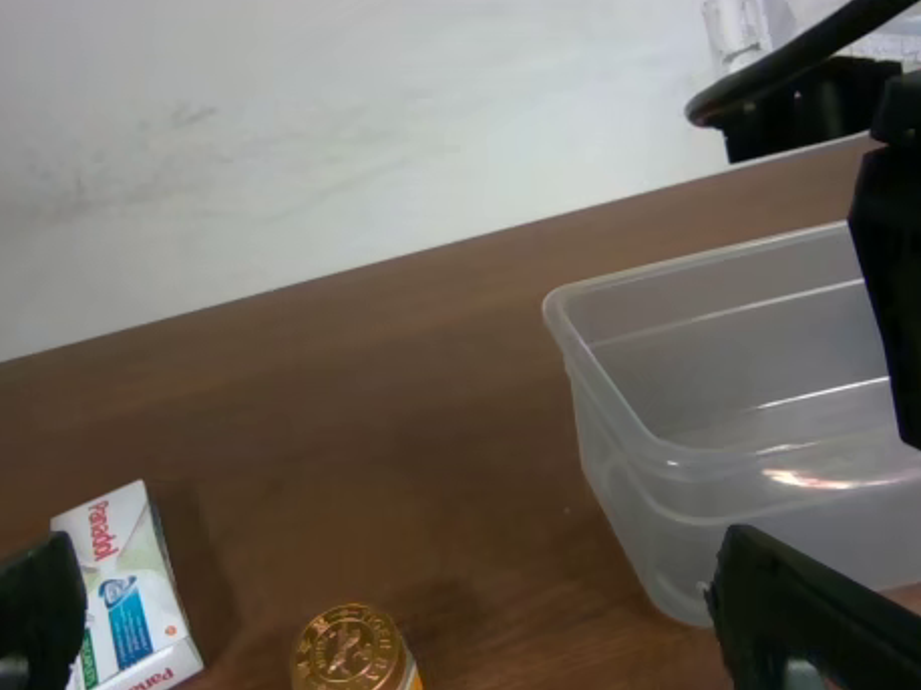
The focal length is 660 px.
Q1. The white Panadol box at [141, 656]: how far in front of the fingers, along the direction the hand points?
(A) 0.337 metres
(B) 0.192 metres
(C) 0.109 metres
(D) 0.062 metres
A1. C

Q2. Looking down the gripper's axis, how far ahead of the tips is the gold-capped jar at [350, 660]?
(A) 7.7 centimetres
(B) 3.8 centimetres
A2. A

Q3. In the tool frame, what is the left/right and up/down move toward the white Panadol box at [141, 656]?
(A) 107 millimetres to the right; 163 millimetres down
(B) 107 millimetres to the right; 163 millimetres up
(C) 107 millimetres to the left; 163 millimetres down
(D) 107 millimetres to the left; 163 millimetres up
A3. C

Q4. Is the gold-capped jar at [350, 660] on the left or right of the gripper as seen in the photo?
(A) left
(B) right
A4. A

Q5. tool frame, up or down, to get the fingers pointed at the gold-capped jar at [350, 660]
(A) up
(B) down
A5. B

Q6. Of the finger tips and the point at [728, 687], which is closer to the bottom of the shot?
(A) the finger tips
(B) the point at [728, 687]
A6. B

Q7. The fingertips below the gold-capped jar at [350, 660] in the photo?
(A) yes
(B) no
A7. B

